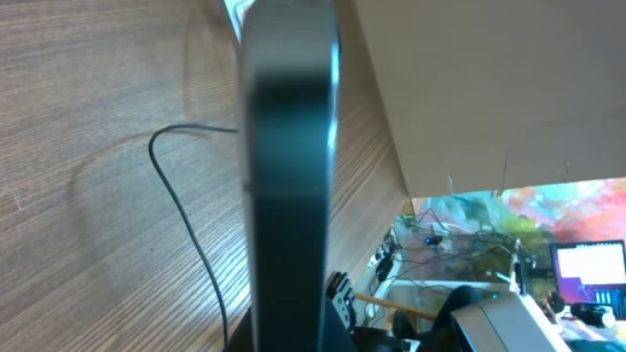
In this image, the depth of pixel (334, 288) is roughly sixty-six centimetres.
The depth of pixel (465, 110) exceeds that of pixel (260, 84) by eighty-one centimetres.
Pixel (260, 84) lies at a distance from pixel (213, 143) of about forty-seven centimetres.
In terms of distance to the camera, between pixel (542, 242) and pixel (213, 143) the larger belongs to pixel (542, 242).
Taking depth into account, pixel (288, 289) and pixel (54, 312) are thirty-six centimetres apart.
Of pixel (54, 312) and pixel (288, 289), the one nearer the lens is pixel (288, 289).
